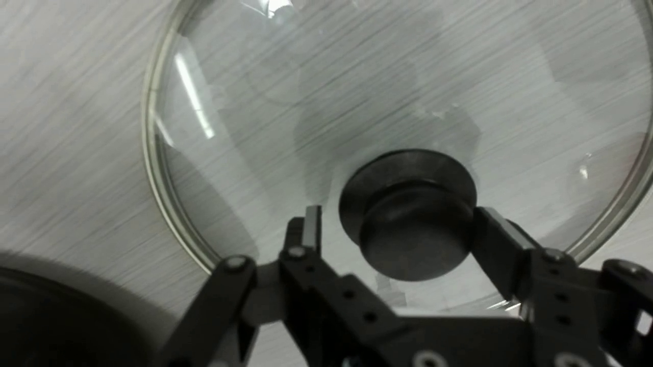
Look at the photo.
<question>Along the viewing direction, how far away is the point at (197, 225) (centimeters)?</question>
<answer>21.7 cm</answer>
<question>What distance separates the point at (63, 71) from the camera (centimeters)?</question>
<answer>16.6 cm</answer>
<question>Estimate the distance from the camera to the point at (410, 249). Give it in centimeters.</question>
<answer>16.7 cm</answer>
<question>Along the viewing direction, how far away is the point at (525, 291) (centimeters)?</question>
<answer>12.6 cm</answer>
